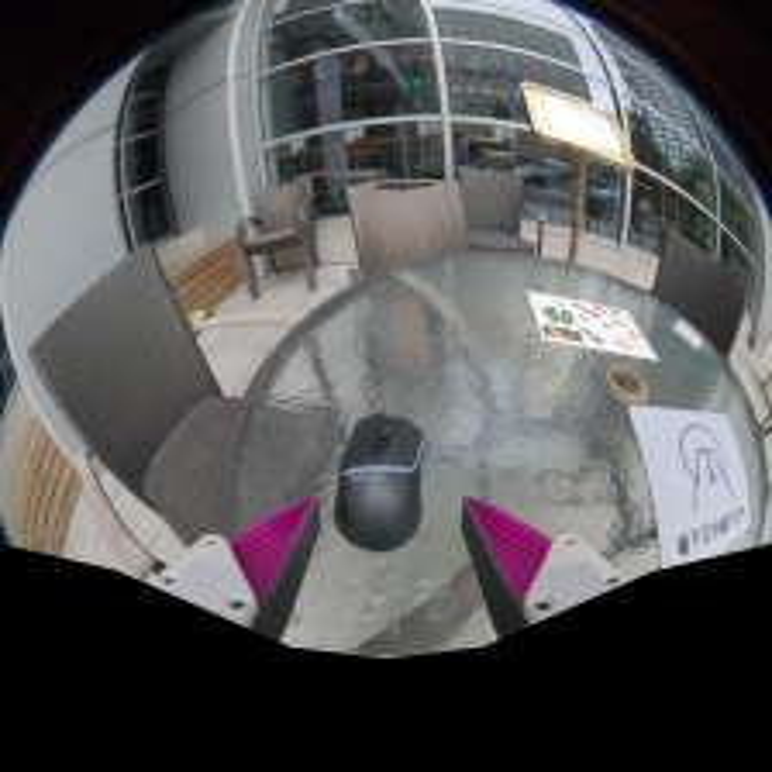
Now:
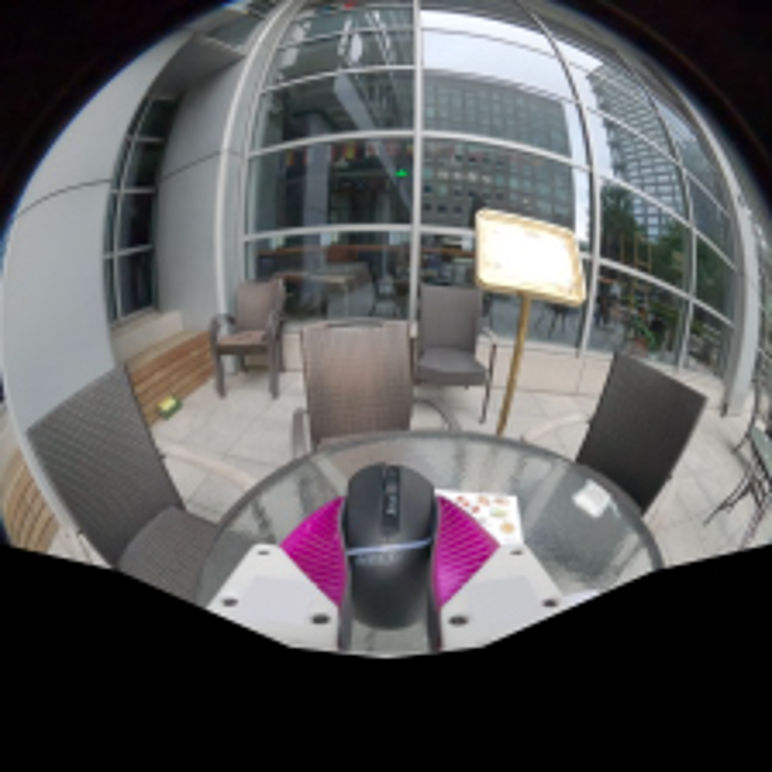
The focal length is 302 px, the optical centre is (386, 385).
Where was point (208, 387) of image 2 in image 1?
[239, 293]
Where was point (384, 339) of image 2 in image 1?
[436, 198]
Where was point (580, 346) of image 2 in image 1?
[620, 241]
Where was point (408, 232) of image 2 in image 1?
[438, 121]
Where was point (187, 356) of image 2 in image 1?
[214, 266]
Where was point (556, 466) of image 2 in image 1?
[645, 301]
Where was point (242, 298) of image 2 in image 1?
[268, 200]
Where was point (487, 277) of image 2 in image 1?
[545, 131]
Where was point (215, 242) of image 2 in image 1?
[232, 154]
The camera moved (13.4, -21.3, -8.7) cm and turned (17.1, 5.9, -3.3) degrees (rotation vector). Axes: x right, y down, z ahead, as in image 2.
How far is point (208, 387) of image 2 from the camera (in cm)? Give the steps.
Same point in image 1: (239, 293)
Lens distortion: too large to triangulate
Depth by eye ≈ 263.3 cm
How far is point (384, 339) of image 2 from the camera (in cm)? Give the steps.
Same point in image 1: (436, 198)
Lens distortion: too large to triangulate
Depth by eye ≈ 136.6 cm
